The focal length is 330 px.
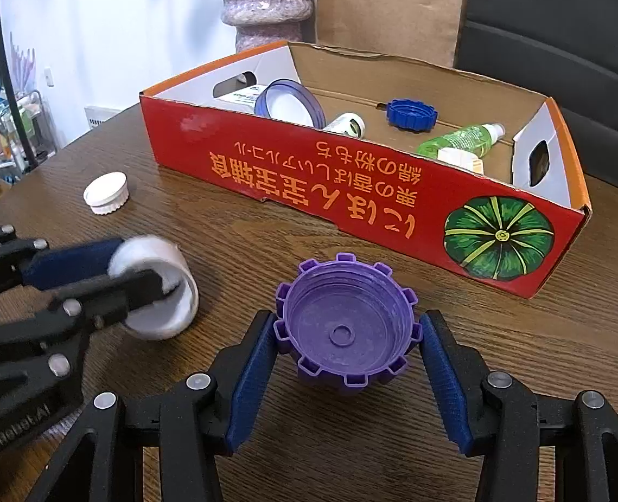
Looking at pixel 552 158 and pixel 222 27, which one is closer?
pixel 552 158

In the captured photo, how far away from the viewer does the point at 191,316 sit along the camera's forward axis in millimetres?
162

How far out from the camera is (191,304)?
0.529 feet

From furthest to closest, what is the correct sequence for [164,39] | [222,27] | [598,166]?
[164,39] → [222,27] → [598,166]

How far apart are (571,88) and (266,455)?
39.6cm

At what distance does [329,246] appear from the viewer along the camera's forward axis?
20.5 centimetres

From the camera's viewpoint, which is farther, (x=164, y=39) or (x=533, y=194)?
(x=164, y=39)

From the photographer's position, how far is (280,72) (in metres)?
0.362

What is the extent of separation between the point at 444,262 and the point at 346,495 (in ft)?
0.443

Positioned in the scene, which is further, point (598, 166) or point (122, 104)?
point (122, 104)

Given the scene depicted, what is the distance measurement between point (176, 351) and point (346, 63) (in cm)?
34.9

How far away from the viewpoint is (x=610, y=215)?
0.220m

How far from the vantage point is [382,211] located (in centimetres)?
18.0

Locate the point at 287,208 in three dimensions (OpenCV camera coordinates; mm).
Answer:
(-15, -29, 230)

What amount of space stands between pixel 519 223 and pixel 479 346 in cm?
6.6

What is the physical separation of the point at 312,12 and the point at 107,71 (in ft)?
2.375

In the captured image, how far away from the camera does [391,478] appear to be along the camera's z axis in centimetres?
11.0

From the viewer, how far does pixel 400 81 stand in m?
0.327

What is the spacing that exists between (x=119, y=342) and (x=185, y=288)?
0.176 feet

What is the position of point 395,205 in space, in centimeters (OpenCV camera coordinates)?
(4.6, -2.4, 17.2)

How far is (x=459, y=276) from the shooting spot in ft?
0.600

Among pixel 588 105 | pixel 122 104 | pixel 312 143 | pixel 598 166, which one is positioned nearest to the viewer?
pixel 312 143

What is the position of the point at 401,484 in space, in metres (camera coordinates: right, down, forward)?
(0.034, 0.096, 0.107)
